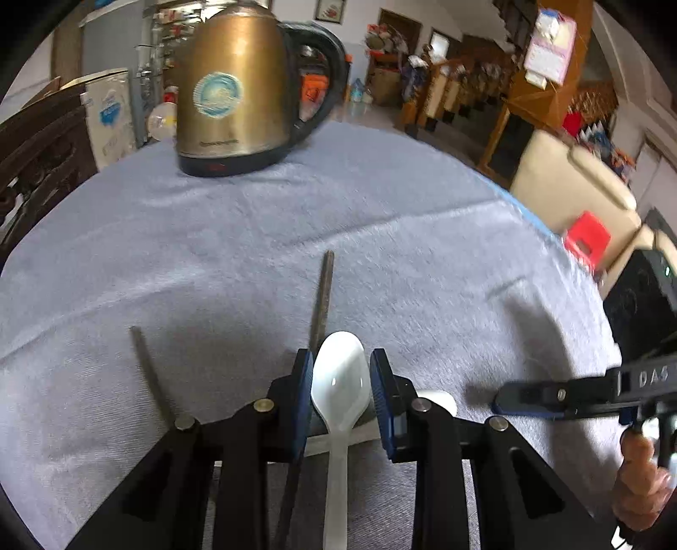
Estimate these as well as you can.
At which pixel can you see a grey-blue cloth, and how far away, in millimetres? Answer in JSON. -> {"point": [423, 262], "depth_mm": 212}
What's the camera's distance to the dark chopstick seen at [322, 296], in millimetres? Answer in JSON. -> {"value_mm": 173}
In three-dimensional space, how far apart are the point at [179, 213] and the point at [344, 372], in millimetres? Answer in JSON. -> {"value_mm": 211}
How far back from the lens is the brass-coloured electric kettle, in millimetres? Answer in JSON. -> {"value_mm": 192}
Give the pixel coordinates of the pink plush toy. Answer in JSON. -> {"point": null}
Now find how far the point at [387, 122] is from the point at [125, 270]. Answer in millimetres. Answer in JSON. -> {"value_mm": 3559}
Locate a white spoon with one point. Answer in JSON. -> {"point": [341, 381]}
